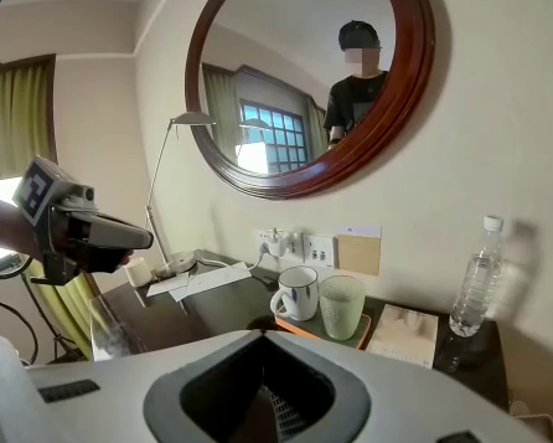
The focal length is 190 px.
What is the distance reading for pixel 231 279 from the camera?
585 mm

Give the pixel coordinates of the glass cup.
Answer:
[341, 305]

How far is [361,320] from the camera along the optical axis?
0.323m

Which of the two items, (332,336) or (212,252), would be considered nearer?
(332,336)

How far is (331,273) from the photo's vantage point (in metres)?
0.478

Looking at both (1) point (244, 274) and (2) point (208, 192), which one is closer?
(1) point (244, 274)

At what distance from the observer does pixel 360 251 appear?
415 mm

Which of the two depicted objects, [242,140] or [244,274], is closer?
[242,140]

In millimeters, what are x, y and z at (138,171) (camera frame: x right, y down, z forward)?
(-980, -370, 1127)

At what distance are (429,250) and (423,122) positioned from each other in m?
0.243

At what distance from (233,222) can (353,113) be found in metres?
0.527

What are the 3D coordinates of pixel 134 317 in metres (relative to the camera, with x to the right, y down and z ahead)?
(-0.416, 0.275, 0.420)

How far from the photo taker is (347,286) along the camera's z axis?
316mm

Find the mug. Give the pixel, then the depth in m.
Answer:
[298, 290], 0.319 m

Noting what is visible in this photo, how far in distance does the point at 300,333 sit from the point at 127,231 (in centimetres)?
34.1

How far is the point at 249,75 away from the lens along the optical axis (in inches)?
18.31

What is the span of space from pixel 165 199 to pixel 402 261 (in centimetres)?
126.2

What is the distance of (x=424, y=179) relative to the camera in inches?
11.64

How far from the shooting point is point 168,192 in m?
1.044
